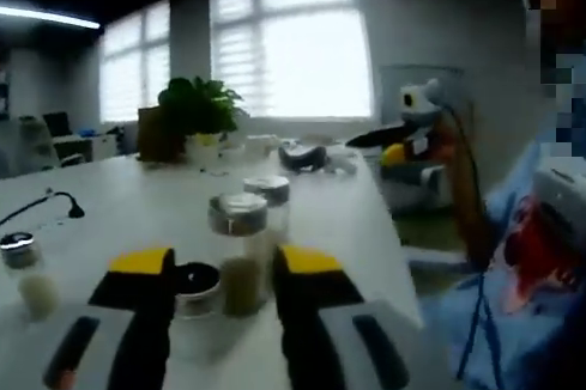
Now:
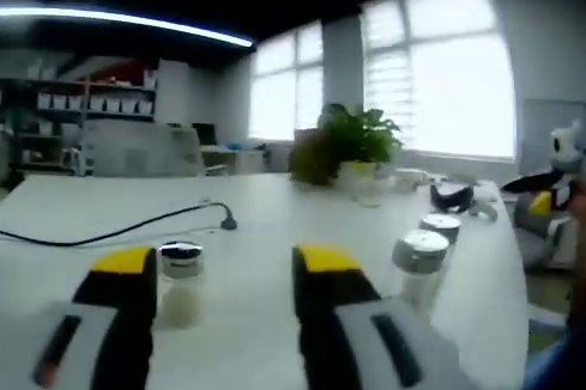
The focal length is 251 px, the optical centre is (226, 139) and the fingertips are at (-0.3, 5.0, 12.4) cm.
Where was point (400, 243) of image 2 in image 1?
[213, 208]
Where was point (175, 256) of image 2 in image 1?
[10, 247]
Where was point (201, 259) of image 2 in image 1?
[36, 246]
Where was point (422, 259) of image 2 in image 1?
[240, 220]
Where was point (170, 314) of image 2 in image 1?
[32, 307]
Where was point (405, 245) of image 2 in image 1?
[218, 210]
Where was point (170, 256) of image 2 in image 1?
[8, 249]
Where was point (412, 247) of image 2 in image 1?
[224, 210]
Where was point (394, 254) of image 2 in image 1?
[210, 220]
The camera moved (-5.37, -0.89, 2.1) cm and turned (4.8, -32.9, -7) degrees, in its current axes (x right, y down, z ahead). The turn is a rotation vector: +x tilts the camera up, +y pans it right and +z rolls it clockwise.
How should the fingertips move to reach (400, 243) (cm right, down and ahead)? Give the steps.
In image 1: (213, 208)
Lens distortion: too large to triangulate
Estimated depth ~ 16.5 cm
Right of the camera ~ 15.2 cm
Down from the camera ~ 9.1 cm
From the fingertips = (right, down, depth) - fingertips = (15.2, 9.1, 16.5) - (-0.3, 5.0, 12.4) = (15.5, 4.1, 4.1) cm
Between the fingers? no
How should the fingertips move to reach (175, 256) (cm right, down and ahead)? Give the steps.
In image 1: (10, 247)
Lens distortion: too large to triangulate
Estimated depth ~ 21.2 cm
Right of the camera ~ -4.7 cm
Down from the camera ~ 10.9 cm
From the fingertips = (right, down, depth) - fingertips = (-4.7, 10.9, 21.2) - (-0.3, 5.0, 12.4) = (-4.4, 5.9, 8.8) cm
Between the fingers? no
